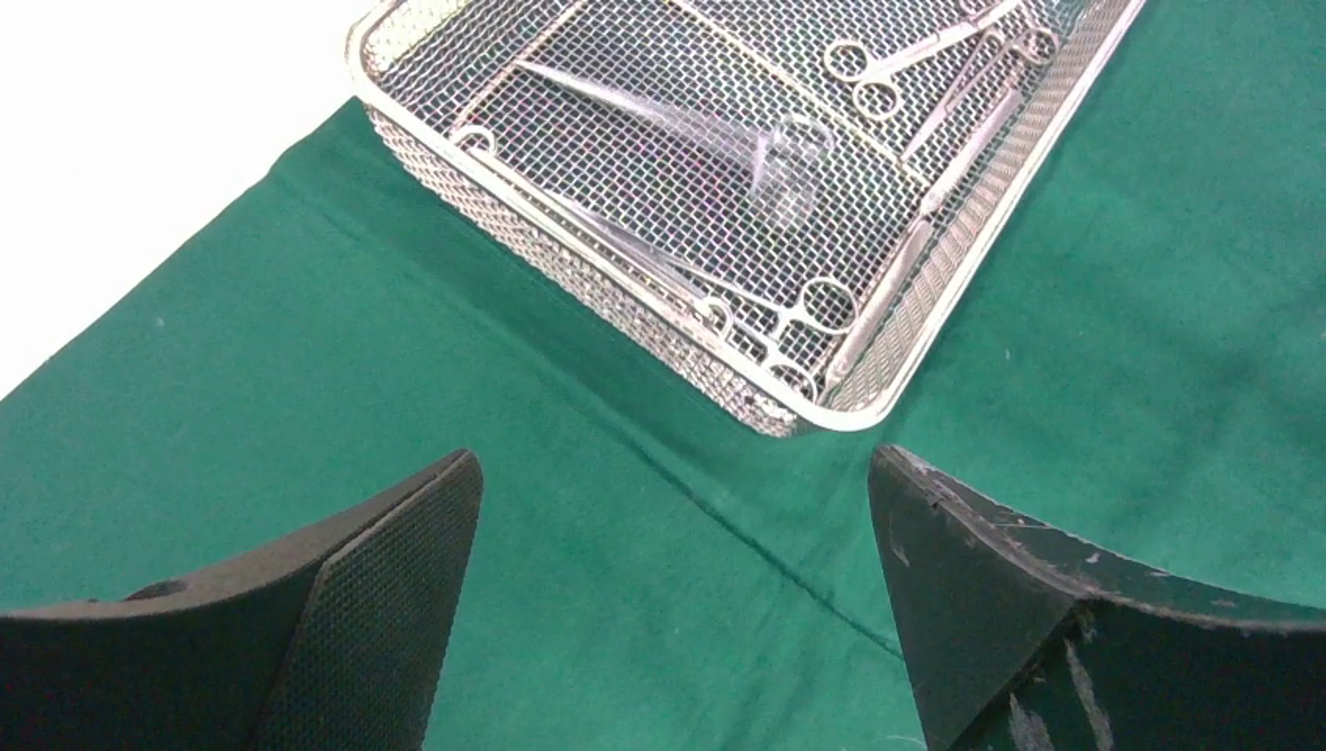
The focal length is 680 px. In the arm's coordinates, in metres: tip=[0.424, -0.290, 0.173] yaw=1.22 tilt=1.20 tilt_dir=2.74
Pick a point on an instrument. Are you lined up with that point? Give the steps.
Instrument: at (871, 79)
Going straight down, the gripper lands at: (628, 531)
Error right in the picture ≈ 0.124 m
Error up in the picture ≈ 0.239 m
Picture right, in the arm's axes = (cos(yaw), sin(yaw)) = (cos(1.22), sin(1.22)) = (0.344, 0.939)
Picture up, in the arm's axes = (-sin(yaw), cos(yaw)) = (-0.939, 0.344)
Move = error right · picture right + error up · picture up = 0.124 · (0.344, 0.939) + 0.239 · (-0.939, 0.344) = (-0.182, 0.199) m
Target = tip + move = (0.424, -0.290) + (-0.182, 0.199) = (0.242, -0.091) m
Length of the move = √((-0.182)² + 0.199²) = 0.270 m
Lined up (within 0.02 m)? 0.270 ≥ 0.02, so no
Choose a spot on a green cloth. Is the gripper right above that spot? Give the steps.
Green cloth: at (343, 343)
Going straight down, the gripper lands at: (628, 531)
Error right in the picture ≈ -0.126 m
Error up in the picture ≈ 0.076 m
Picture right, in the arm's axes = (cos(yaw), sin(yaw)) = (cos(1.22), sin(1.22)) = (0.344, 0.939)
Picture up, in the arm's axes = (-sin(yaw), cos(yaw)) = (-0.939, 0.344)
Move = error right · picture right + error up · picture up = -0.126 · (0.344, 0.939) + 0.076 · (-0.939, 0.344) = (-0.115, -0.092) m
Target = tip + move = (0.424, -0.290) + (-0.115, -0.092) = (0.309, -0.382) m
Length of the move = √((-0.115)² + (-0.092)²) = 0.147 m
Lined up (within 0.02 m)? 0.147 ≥ 0.02, so no
